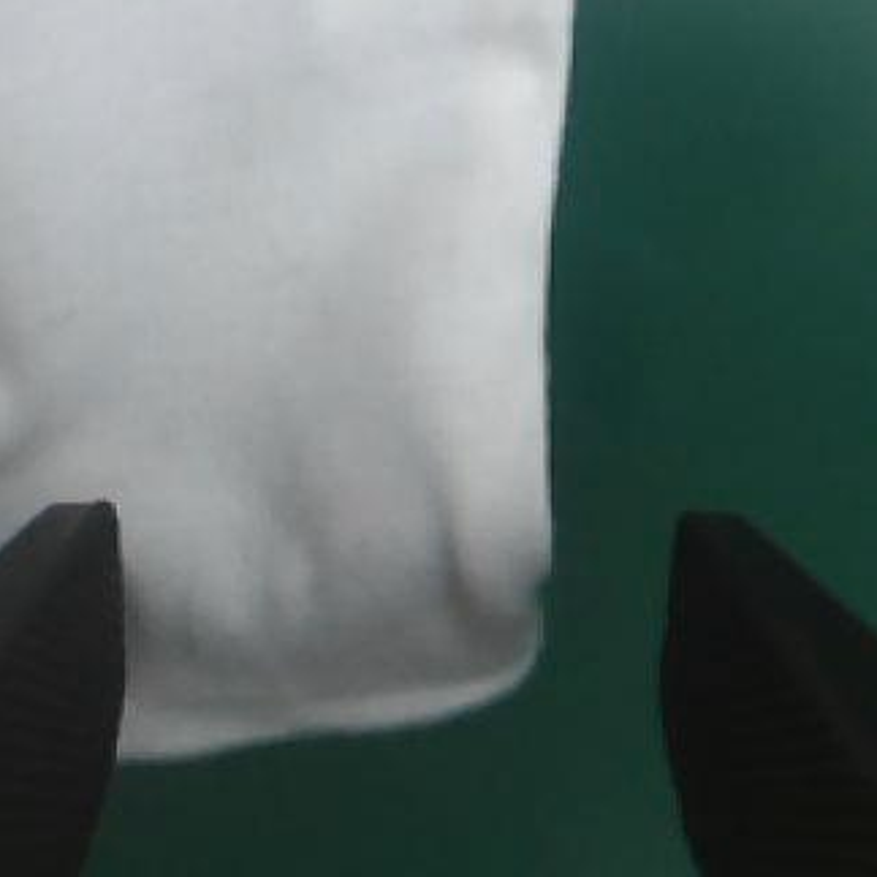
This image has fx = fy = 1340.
The white T-shirt at [42, 58]: does the gripper go up or down in its camera picture to point straight at it?
A: down
B: up
=> B
Depth estimate for the white T-shirt at [42, 58], please.
A: 20.3 cm
B: 35.6 cm
C: 11.6 cm
=> C
How far is the white T-shirt at [42, 58] displaced sideways from the gripper fingers?
A: left by 3.1 cm
B: right by 3.1 cm
=> A
